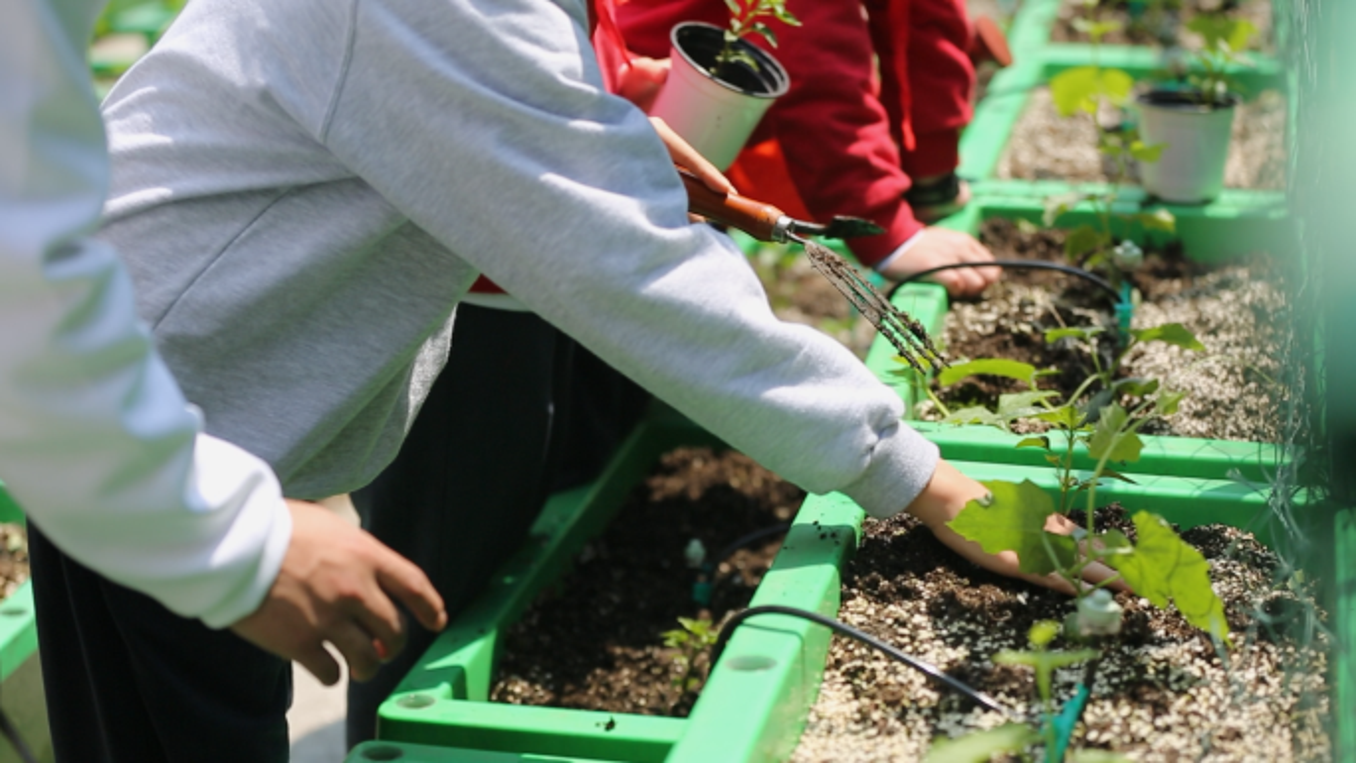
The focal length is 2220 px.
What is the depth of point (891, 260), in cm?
222.1
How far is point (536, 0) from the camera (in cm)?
147.2
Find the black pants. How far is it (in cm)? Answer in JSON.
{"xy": [466, 472], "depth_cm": 200.8}
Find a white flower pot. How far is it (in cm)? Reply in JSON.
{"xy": [712, 96], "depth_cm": 187.9}
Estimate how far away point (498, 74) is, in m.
1.45
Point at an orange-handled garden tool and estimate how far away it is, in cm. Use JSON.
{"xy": [821, 260], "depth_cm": 174.1}
